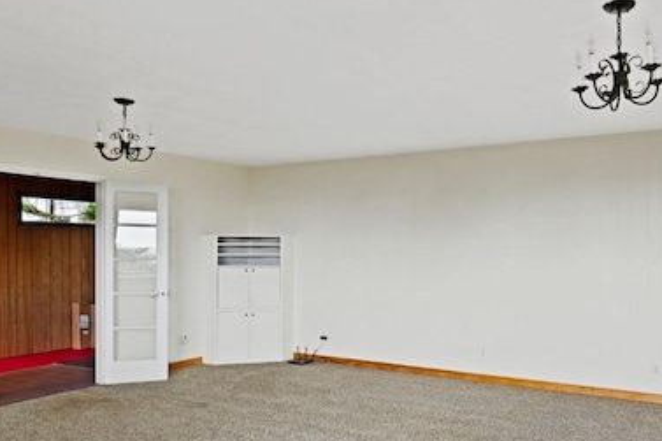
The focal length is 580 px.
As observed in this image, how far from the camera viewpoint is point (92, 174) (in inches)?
251

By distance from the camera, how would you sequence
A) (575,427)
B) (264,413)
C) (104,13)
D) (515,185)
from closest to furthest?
(104,13), (575,427), (264,413), (515,185)

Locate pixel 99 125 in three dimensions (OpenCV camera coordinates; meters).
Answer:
(-1.92, -0.78, 5.33)

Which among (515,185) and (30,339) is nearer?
(515,185)

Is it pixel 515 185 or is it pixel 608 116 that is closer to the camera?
pixel 608 116

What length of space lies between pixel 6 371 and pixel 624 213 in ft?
23.1

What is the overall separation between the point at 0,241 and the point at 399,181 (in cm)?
497

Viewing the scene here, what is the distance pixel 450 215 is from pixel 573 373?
212 cm

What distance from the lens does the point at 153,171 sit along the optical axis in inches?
272

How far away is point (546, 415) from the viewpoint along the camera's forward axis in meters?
4.56

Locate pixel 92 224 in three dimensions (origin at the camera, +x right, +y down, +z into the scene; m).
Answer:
(-3.25, 0.08, 8.65)

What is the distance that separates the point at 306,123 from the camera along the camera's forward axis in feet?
17.2

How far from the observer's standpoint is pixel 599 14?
106 inches

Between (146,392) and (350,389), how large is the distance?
1.98 meters

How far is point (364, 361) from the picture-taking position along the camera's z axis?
6.86 metres

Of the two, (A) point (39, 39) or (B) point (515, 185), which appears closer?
(A) point (39, 39)

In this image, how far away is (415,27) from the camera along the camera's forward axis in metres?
2.97

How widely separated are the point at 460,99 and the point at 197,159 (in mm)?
3973

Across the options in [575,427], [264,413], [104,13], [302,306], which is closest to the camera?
[104,13]

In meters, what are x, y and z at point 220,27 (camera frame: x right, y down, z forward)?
(-0.53, -0.96, 3.12)

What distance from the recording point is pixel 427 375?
20.6 feet

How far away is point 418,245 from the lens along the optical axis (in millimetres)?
6526

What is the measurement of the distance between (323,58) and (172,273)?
427cm
